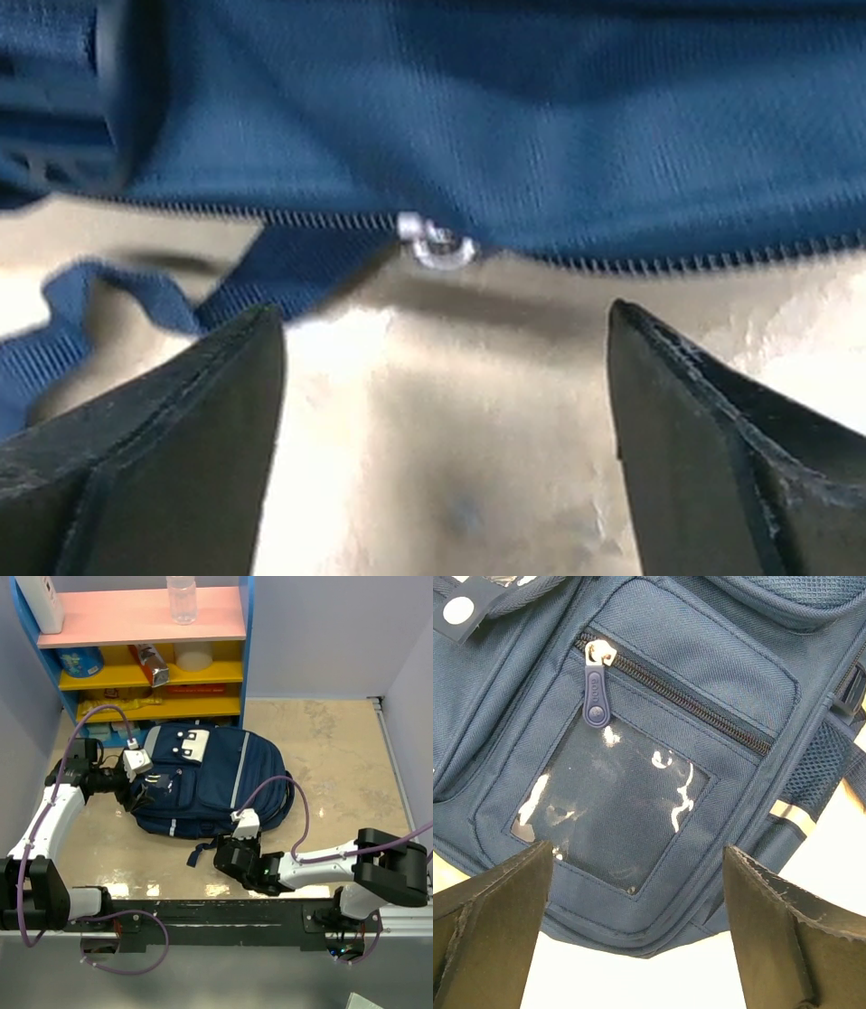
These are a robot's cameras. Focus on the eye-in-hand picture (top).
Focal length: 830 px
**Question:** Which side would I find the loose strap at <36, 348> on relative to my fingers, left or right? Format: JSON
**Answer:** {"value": "left"}

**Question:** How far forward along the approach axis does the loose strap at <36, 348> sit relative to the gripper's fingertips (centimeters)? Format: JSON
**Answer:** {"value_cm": 1.7}

